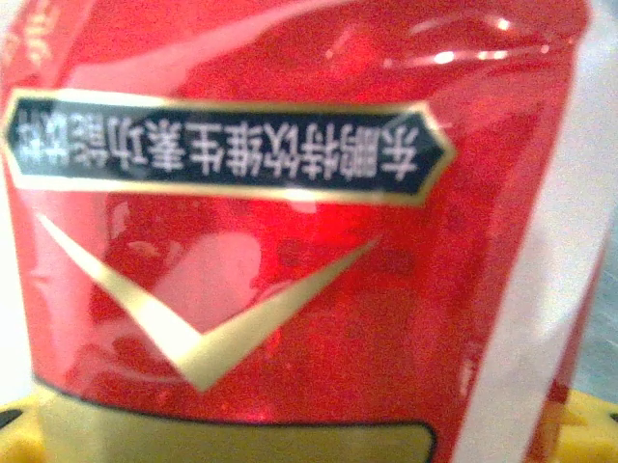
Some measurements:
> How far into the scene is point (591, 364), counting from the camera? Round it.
Close to 23 centimetres.
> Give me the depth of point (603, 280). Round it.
23 centimetres.
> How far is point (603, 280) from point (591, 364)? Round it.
Estimated: 5 centimetres.
